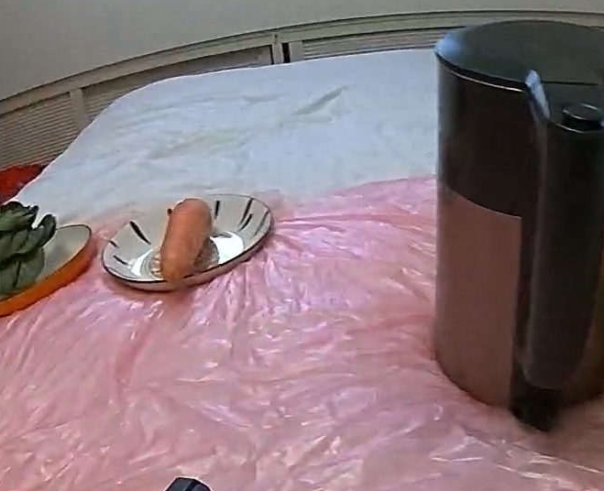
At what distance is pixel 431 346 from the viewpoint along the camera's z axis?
400 millimetres

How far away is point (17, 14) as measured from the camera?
6.171 ft

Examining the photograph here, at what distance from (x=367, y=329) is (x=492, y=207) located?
0.17 metres

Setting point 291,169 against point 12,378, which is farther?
point 291,169

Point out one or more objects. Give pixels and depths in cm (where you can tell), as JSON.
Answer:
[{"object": "tall dark kettle", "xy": [536, 215]}, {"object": "pink plastic sheet", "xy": [260, 436], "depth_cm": 34.0}, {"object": "carrot", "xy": [186, 247], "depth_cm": 54.3}]

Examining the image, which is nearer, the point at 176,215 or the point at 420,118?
the point at 176,215

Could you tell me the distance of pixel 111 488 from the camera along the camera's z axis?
0.33 metres

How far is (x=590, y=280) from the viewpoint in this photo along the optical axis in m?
0.22

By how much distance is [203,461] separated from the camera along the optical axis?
331 millimetres

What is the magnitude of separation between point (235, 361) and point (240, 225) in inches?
9.93

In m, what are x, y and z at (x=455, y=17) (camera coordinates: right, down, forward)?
(0.510, -0.846, 1.890)

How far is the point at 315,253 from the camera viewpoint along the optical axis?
53.3 centimetres

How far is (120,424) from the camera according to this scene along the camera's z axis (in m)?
0.38

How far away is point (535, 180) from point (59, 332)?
1.419 feet

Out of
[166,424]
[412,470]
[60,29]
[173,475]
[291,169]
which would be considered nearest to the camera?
[412,470]

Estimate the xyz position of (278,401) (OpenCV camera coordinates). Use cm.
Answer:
(-1.8, 10.2, 36.6)

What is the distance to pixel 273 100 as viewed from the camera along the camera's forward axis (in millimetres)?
1134

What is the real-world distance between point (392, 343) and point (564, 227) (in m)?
0.21
